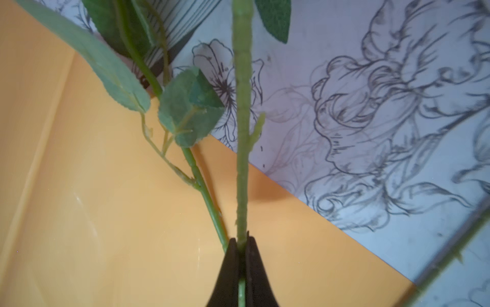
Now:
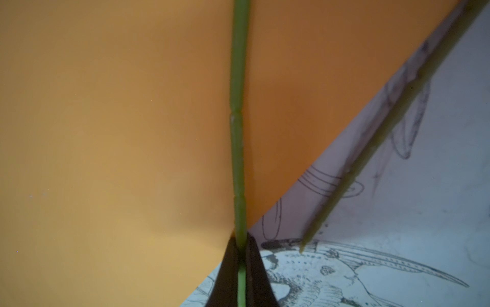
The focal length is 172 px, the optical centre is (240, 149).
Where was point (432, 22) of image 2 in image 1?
out of view
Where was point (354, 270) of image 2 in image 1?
out of view
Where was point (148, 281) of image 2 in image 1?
out of view
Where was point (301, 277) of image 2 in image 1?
out of view
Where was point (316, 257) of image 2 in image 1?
out of view
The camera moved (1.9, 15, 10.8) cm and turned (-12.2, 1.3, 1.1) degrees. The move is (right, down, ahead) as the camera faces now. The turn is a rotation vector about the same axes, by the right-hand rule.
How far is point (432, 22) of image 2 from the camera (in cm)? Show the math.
Match in image 1: out of view, so can't triangulate
Depth by eye ≈ 5.2 cm
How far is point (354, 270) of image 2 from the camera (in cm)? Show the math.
Match in image 1: out of view, so can't triangulate
Depth by eye ≈ 9.5 cm
